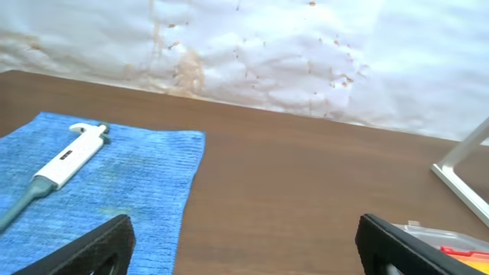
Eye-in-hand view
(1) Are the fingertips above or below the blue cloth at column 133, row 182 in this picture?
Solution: Below
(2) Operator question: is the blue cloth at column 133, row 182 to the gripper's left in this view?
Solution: Yep
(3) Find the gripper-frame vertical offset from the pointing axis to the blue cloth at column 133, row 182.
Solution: Down: 0.130 m
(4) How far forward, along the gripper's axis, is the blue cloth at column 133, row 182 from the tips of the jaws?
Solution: 0.195 m
